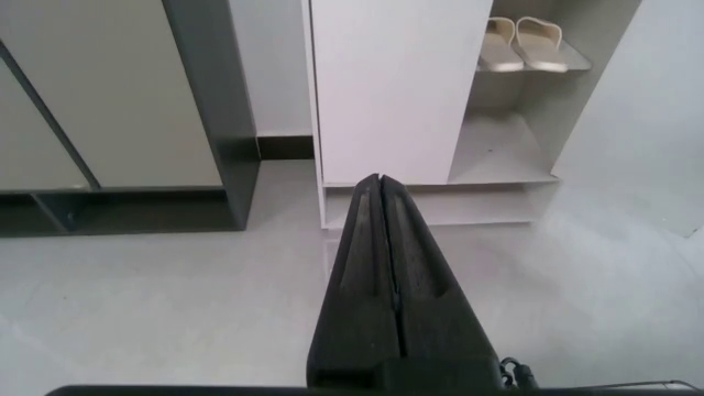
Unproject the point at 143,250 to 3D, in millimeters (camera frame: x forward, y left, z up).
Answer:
(871, 503, -111)

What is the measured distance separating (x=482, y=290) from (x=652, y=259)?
445mm

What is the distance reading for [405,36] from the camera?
581 mm

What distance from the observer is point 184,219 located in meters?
0.89

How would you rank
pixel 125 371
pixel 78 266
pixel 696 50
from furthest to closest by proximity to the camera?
pixel 78 266 > pixel 125 371 > pixel 696 50

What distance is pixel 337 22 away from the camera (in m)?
0.56

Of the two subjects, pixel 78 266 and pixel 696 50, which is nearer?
pixel 696 50

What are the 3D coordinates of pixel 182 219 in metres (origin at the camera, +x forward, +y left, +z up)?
(0.892, 0.418, -0.037)

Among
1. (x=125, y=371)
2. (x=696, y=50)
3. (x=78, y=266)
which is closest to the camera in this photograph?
(x=696, y=50)

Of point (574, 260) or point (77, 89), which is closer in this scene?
point (77, 89)

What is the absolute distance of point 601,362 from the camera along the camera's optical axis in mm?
712

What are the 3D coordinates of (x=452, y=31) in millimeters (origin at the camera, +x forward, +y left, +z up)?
(575, -165, 280)

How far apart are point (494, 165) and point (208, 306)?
2.401ft

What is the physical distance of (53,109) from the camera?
65.0 centimetres

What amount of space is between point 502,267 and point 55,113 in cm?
98.2

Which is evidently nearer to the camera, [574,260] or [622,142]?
[622,142]

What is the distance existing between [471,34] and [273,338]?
674 millimetres

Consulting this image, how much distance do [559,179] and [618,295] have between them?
29.1cm

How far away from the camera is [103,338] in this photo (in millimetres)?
732

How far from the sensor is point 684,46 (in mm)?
576

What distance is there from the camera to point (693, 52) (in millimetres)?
574

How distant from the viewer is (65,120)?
2.183 ft

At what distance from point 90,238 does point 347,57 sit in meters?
0.78
